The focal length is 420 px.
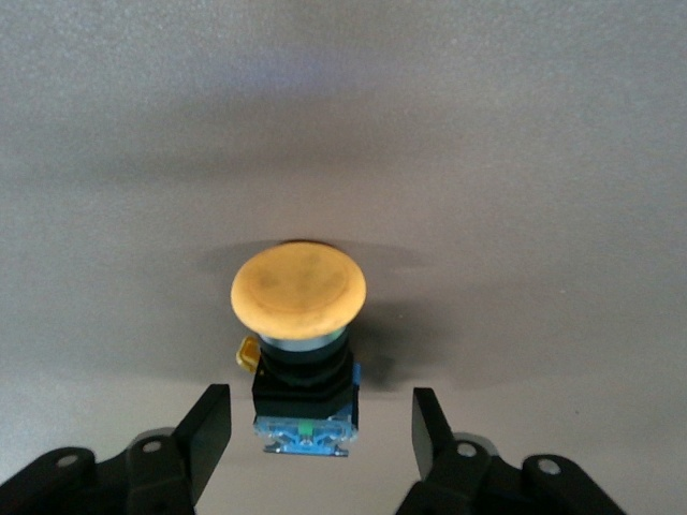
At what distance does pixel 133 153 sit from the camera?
11.8cm

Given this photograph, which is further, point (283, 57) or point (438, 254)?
point (438, 254)

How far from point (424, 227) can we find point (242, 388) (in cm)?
10.5

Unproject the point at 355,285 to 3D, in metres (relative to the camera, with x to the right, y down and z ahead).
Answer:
(0.003, 0.007, 0.117)

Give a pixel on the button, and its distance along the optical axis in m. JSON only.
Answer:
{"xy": [300, 323], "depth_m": 0.108}

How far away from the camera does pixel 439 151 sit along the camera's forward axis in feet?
0.373

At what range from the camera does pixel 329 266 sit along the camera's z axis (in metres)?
0.120

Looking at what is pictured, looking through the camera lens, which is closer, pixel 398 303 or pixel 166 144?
pixel 166 144

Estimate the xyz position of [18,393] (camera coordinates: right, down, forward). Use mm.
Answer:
(-147, 59, 186)

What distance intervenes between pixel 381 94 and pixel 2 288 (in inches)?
5.93

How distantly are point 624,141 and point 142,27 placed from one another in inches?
4.97

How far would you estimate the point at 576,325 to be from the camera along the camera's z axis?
0.482ft

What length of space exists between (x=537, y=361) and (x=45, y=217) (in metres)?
0.179

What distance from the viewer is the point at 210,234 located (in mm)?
132

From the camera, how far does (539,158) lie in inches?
4.46

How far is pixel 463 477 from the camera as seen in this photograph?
99 millimetres

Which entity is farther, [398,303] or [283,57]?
[398,303]

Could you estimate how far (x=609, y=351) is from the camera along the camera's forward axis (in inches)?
6.04
